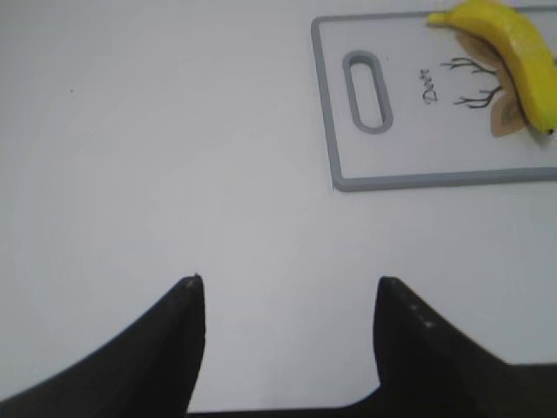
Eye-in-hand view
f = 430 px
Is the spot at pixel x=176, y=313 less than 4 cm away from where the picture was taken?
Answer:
No
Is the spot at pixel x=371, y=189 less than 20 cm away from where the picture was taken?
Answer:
No
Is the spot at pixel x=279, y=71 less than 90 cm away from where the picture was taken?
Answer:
Yes
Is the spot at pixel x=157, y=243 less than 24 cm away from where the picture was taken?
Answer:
No
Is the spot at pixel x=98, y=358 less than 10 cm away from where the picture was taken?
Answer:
Yes
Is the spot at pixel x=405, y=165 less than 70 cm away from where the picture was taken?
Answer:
Yes
